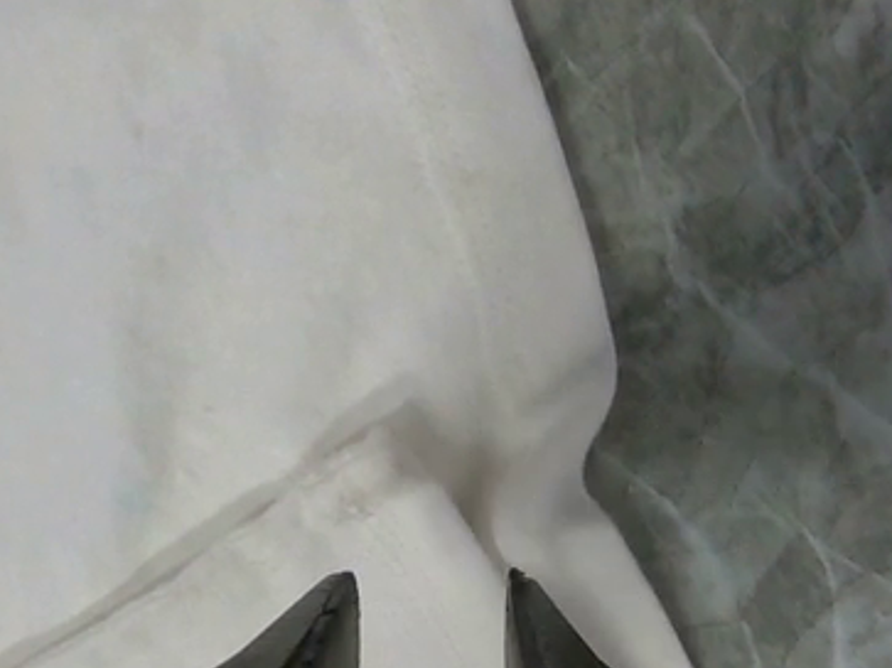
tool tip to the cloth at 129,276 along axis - 5.7 centimetres.
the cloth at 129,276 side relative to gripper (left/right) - Left.
